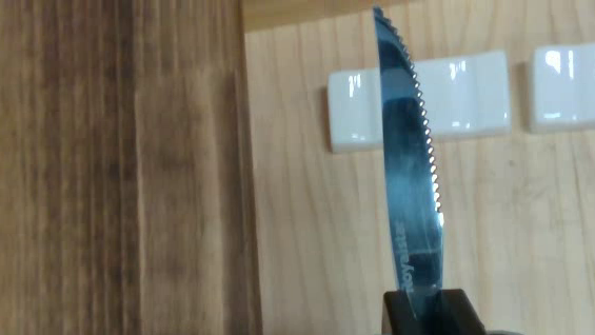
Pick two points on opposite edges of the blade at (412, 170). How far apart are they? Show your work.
Real size ≈ 1.5 cm
Edges: (385, 173), (435, 169)
Apparent size = √((435 − 385)² + (173 − 169)²) = 50 px
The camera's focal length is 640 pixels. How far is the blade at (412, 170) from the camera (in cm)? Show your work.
Depth = focal length × real size ÷ apparent size = 640 × 1.5 ÷ 50 = 19.2 cm
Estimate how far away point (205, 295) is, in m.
0.274
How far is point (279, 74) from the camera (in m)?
0.407
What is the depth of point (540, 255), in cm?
35.9
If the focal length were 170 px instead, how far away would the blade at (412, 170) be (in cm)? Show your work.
Depth = focal length × real size ÷ apparent size = 170 × 1.5 ÷ 50 = 5.1 cm
